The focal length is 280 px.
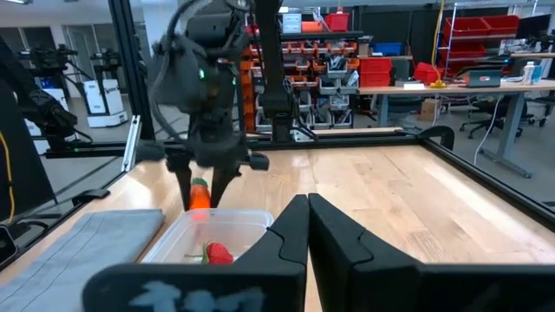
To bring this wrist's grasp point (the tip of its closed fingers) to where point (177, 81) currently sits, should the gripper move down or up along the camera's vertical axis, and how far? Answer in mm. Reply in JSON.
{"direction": "up", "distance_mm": 98}

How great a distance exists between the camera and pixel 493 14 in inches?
128.91

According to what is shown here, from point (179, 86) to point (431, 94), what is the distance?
2.085 m

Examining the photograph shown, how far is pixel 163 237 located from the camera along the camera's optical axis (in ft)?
1.043

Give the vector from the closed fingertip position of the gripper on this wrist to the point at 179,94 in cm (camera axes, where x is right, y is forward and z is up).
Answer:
(-11.6, 18.9, 8.5)

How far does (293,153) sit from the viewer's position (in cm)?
68.0

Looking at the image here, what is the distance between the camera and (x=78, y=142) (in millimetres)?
742

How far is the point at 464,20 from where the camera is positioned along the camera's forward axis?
3198 mm

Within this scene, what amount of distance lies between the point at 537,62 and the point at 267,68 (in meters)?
2.515

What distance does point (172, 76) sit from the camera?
0.976ft

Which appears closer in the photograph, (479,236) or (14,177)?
(479,236)

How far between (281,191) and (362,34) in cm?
179.1

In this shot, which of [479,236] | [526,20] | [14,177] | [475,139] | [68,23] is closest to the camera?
[479,236]

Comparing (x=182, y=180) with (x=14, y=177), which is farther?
(x=14, y=177)

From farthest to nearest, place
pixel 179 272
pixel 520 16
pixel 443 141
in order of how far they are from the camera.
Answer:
pixel 520 16, pixel 443 141, pixel 179 272

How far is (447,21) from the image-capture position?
3.197 meters

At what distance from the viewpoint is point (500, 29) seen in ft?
10.292

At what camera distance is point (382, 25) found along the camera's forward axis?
10.990 ft

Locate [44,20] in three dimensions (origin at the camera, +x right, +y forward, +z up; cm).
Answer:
(-347.3, 415.3, 201.5)

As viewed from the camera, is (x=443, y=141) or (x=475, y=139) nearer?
(x=443, y=141)

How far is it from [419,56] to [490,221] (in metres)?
3.554

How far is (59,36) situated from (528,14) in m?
6.154

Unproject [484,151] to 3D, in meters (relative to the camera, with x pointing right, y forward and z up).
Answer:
(1.800, 2.469, 0.048)

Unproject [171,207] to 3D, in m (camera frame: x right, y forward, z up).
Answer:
(-0.180, 0.469, -0.085)

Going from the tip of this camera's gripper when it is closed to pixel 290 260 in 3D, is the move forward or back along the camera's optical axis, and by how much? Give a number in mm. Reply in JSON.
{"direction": "back", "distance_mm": 51}

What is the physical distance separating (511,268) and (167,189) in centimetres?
55.5

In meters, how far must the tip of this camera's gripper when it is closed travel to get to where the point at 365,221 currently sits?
0.325
